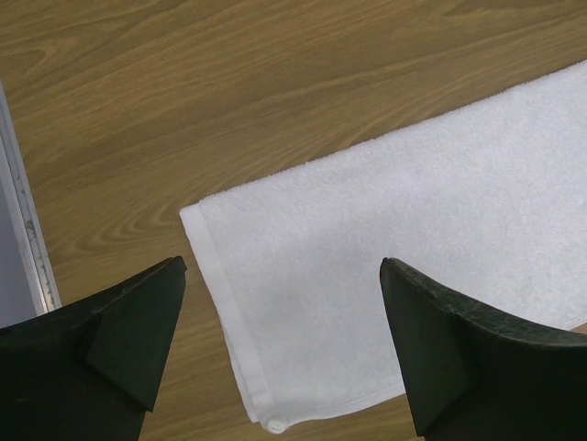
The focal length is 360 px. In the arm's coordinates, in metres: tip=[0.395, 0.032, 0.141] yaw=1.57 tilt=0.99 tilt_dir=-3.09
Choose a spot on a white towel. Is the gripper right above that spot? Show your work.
White towel: pixel (471, 193)
Where the gripper would land: (301, 263)
Gap right in the picture ≈ 0.127 m
Gap up in the picture ≈ 0.050 m
Picture right, in the arm's axes = (cos(yaw), sin(yaw)) = (cos(1.57), sin(1.57)) = (0.001, 1.000)
Picture up, in the arm's axes = (-sin(yaw), cos(yaw)) = (-1.000, 0.001)
Move = gap right * picture right + gap up * picture up = 0.127 * (0.001, 1.000) + 0.050 * (-1.000, 0.001) = (-0.050, 0.127) m
Goal = tip + move = (0.395, 0.032) + (-0.050, 0.127) = (0.345, 0.159) m
Length of the move = sqrt((-0.050)^2 + 0.127^2) = 0.136 m
Lined up (within 0.02 m)? 0.136 >= 0.02, so no
